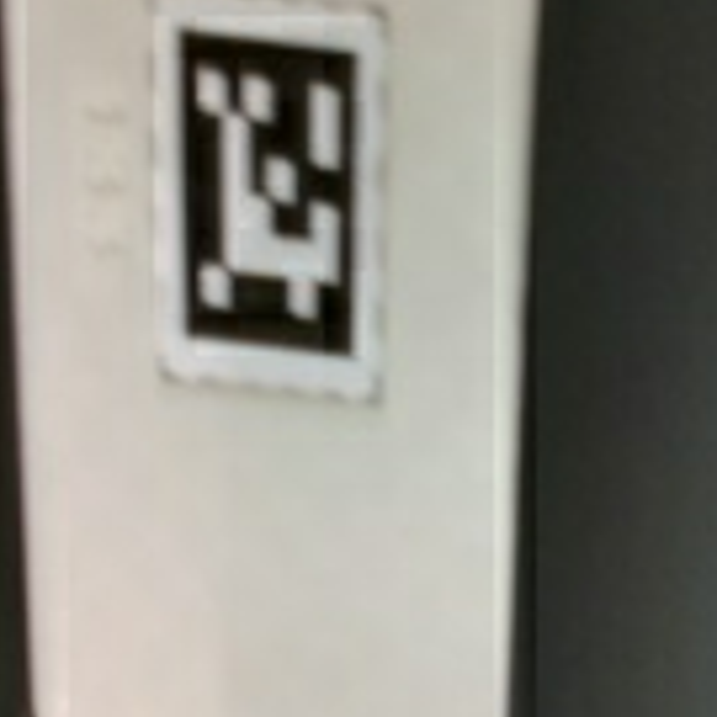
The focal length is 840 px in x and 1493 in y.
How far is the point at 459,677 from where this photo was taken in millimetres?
99

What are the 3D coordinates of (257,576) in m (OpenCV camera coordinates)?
(-0.012, 0.014, 0.099)

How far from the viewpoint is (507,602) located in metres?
0.10

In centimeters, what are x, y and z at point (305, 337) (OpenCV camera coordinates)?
(-0.6, -0.1, 9.5)

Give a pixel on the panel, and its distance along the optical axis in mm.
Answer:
(268, 347), 95 mm

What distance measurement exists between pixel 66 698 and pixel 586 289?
77 mm

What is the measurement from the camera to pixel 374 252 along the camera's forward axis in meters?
0.09

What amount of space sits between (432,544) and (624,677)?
0.170ft

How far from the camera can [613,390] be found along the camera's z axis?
12.6cm

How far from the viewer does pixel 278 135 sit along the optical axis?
0.09 metres

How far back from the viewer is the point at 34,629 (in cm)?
10.3

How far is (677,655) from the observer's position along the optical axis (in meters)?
0.13

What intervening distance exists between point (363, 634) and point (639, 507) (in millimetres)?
52

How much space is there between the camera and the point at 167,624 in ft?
0.33

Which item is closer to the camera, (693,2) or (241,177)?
(241,177)

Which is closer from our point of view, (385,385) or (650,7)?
(385,385)
